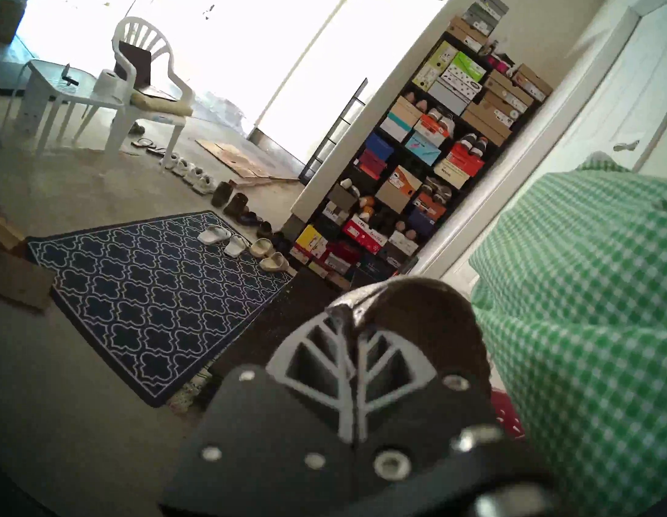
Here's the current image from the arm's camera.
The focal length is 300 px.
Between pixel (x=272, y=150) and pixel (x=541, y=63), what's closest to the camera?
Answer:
pixel (x=541, y=63)
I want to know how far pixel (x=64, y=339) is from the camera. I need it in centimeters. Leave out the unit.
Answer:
78
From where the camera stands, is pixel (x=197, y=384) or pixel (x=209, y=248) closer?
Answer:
pixel (x=197, y=384)
